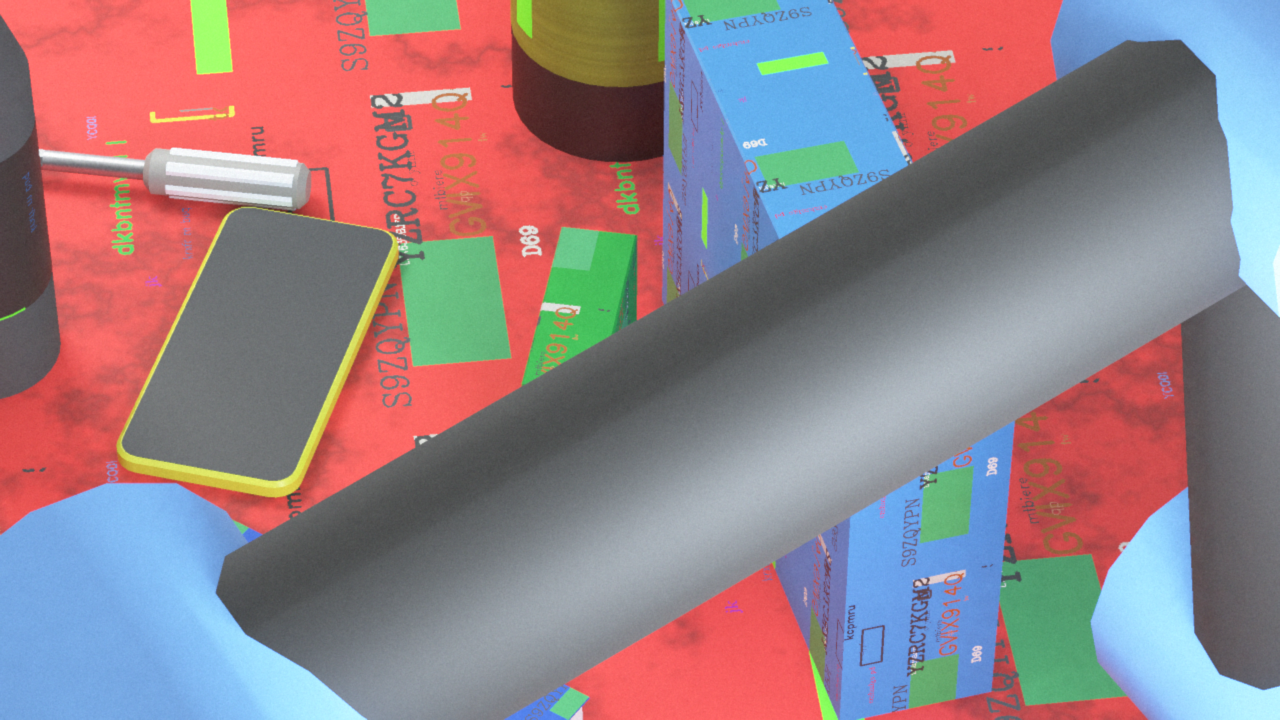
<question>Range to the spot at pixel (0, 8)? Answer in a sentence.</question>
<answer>The z-distance from the camera to the spot at pixel (0, 8) is 1.91 m.</answer>
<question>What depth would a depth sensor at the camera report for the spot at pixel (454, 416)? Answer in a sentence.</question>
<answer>The camera sees the spot at pixel (454, 416) at a depth of 1.73 m.</answer>
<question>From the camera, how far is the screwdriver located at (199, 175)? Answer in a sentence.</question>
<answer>Relative to the camera, the screwdriver located at (199, 175) sits at a depth of 1.80 m.</answer>
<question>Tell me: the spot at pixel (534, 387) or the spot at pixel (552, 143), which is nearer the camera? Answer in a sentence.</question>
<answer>Comparing how far the spot at pixel (534, 387) and the spot at pixel (552, 143) are from the camera, the nearer is the spot at pixel (534, 387).</answer>
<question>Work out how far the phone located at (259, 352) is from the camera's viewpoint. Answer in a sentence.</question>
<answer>The image puts the phone located at (259, 352) at a depth of 1.74 m.</answer>
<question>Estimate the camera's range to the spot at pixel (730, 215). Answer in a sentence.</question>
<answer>Relative to the camera, the spot at pixel (730, 215) sits at a depth of 1.63 m.</answer>
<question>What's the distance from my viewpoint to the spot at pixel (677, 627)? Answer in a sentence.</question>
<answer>The spot at pixel (677, 627) has a depth from the camera of 1.65 m.</answer>
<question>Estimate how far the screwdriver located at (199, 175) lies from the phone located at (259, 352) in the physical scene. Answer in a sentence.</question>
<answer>The real-world distance between the phone located at (259, 352) and the screwdriver located at (199, 175) is approximately 0.10 m.</answer>
